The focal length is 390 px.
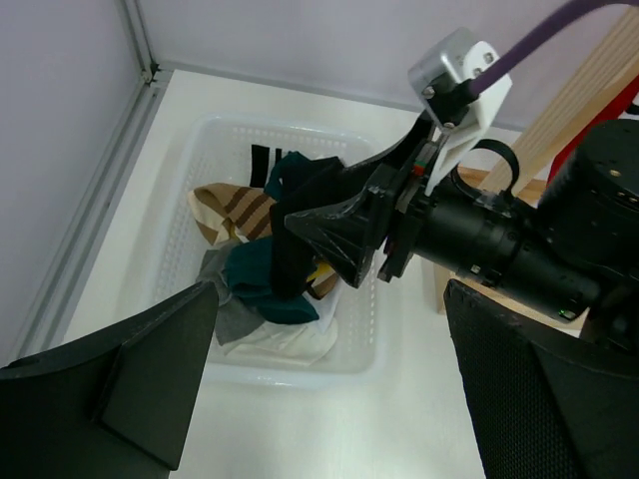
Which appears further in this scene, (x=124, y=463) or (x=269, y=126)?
(x=269, y=126)

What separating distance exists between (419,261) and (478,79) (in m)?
0.433

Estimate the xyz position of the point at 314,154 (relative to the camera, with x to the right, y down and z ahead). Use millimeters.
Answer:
(-15, -124, 565)

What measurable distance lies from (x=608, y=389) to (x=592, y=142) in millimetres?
155

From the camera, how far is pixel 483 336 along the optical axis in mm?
111

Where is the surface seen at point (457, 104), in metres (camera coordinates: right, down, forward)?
(0.064, -0.065, 0.186)

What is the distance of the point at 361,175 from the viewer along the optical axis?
1.015 ft

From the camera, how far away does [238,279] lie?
1.480ft

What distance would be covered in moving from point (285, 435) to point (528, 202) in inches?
21.16

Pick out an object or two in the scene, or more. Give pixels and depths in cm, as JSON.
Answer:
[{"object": "white basket", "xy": [290, 371], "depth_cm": 39.0}, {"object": "teal sock", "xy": [262, 284], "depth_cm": 45.6}]

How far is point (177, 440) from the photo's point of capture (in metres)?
0.113

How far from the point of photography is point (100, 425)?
7.7 centimetres

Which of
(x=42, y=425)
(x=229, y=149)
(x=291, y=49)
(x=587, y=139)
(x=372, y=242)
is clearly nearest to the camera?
(x=42, y=425)

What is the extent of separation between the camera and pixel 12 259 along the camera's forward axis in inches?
18.39

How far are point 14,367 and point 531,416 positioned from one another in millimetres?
103

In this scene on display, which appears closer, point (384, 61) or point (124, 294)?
point (124, 294)

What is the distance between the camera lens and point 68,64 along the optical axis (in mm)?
517

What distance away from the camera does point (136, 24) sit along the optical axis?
655 mm
